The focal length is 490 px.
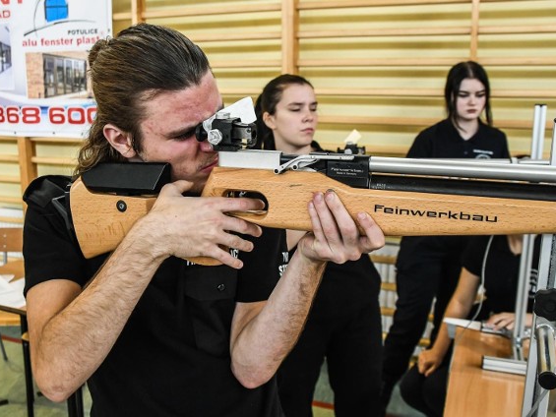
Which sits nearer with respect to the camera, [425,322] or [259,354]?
[259,354]

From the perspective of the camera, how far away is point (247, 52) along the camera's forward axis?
3.16 m

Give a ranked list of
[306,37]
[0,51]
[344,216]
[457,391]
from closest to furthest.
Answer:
1. [344,216]
2. [457,391]
3. [306,37]
4. [0,51]

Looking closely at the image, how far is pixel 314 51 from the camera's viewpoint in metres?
3.00

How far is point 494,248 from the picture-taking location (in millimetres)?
1775

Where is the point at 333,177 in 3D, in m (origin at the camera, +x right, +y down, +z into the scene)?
(0.09, -0.05, 0.77)

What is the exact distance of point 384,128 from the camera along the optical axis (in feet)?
9.55

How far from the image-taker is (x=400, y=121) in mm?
2786

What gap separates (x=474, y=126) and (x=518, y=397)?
1.56 meters

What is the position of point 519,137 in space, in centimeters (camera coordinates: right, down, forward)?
(133, -39, 268)

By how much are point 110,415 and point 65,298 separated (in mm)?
241

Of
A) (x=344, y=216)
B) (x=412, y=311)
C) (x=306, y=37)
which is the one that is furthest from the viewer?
(x=306, y=37)

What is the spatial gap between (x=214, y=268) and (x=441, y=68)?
2304 mm

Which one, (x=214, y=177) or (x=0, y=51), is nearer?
(x=214, y=177)

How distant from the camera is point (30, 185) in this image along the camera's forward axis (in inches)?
35.1

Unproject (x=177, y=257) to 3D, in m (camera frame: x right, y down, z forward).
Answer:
(-0.17, 0.08, 0.86)

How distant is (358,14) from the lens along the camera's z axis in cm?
284

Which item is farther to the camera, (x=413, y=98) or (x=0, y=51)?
(x=0, y=51)

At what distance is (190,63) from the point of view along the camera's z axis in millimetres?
844

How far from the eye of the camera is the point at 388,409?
2362 millimetres

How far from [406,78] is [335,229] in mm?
2282

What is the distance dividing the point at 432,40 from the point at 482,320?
1.62 metres

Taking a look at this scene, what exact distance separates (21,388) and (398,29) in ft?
8.99
